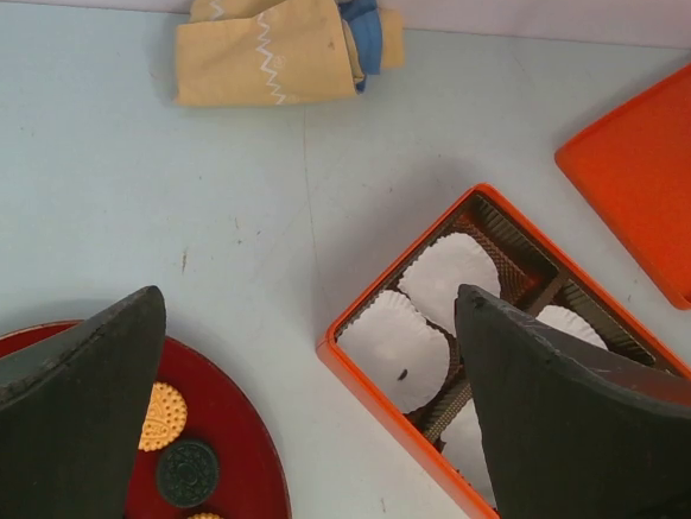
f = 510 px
**If the gripper visits the white paper liner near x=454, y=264 and then comes home, is the outward part of the trip rightward as seen from the wrist camera?**
yes

**For someone standing in front of the camera and facing it, is the tan disc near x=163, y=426 to their left or right?**
right

**A curtain is raised over the photo from its bottom edge. Which of the white paper liner or the tan disc gets covered first?**
the tan disc

**If you cropped inward from the left edge of this photo, which would be cut off first, the tan disc or the white paper liner?**
the tan disc

**Which side of the orange box near x=540, y=276 would you tap to send it toward the middle of the picture, left or right?**
right

